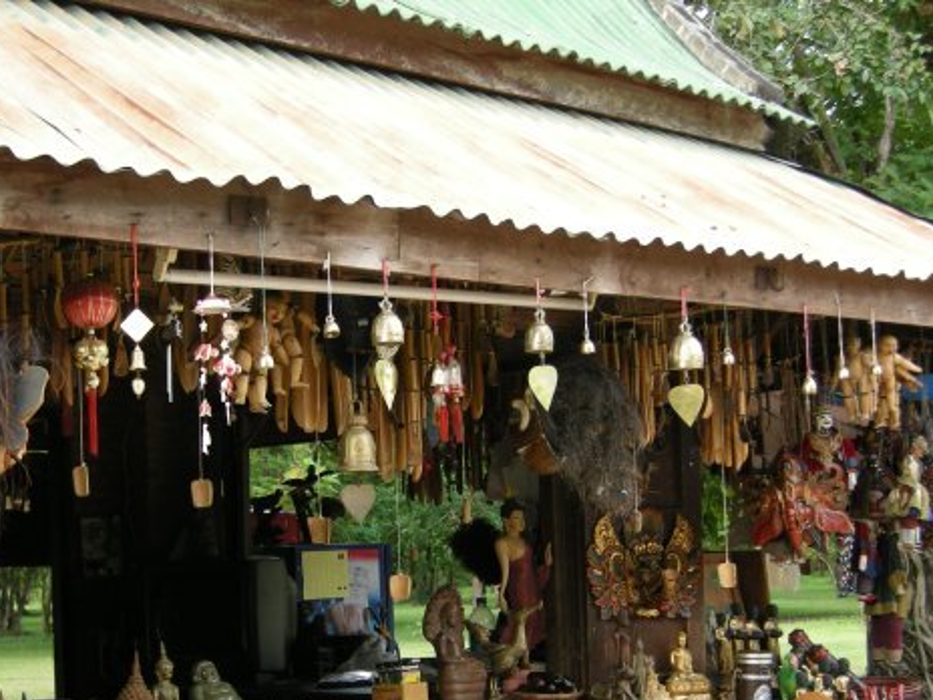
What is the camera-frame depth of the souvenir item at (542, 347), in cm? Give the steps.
Edges: (538, 284), (543, 411)
Actual size parallel to the image plane: about 27.4 cm
Size in the image = sqrt((543 - 538)^2 + (411 - 284)^2) = 127 px
Focal length: about 1780 px
Depth = focal length * actual size / size in the image = 1780 * 27.4 / 127 = 384.0 cm
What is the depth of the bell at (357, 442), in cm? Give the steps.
Edges: (356, 404), (360, 473)
Actual size parallel to the image plane: about 15.7 cm
Size in the image = sqrt((360 - 356)^2 + (473 - 404)^2) = 69 px
Depth = focal length * actual size / size in the image = 1780 * 15.7 / 69 = 405.0 cm
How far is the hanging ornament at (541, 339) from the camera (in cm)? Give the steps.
Edges: (538, 282), (544, 411)
Actual size parallel to the image plane: about 28.0 cm
Size in the image = sqrt((544 - 538)^2 + (411 - 282)^2) = 129 px
Depth = focal length * actual size / size in the image = 1780 * 28.0 / 129 = 386.4 cm
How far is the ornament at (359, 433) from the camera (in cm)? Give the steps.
Edges: (356, 401), (360, 473)
Actual size parallel to the image plane: about 16.4 cm
Size in the image = sqrt((360 - 356)^2 + (473 - 401)^2) = 72 px
Depth = focal length * actual size / size in the image = 1780 * 16.4 / 72 = 405.4 cm
